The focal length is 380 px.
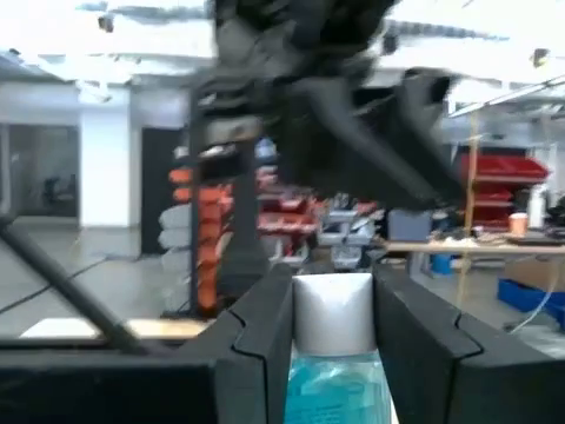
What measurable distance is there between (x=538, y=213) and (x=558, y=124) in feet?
7.78

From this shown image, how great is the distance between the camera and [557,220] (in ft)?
9.00

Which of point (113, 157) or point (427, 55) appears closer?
point (427, 55)

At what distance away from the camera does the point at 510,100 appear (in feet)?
13.78

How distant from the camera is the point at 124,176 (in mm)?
4533

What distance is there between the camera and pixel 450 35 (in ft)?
12.68

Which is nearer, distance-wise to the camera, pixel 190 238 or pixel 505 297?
pixel 190 238

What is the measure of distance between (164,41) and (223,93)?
14.392 ft

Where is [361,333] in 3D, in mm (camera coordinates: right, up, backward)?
(20, -30, -93)

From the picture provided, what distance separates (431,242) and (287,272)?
2220mm

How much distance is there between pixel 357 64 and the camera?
22.5 cm

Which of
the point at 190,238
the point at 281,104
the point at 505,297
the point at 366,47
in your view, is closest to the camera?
the point at 281,104

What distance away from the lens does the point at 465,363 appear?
5.6 cm

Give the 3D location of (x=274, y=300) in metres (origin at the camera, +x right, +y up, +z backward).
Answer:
(-0.002, -0.019, -0.080)

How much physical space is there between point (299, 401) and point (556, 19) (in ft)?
15.69

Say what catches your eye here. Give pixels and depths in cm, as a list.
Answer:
- teal tube (330,376): 9.4 cm
- white cap (334,309): 9.3 cm

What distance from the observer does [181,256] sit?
2.65 m

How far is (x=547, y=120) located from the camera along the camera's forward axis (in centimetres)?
427.1
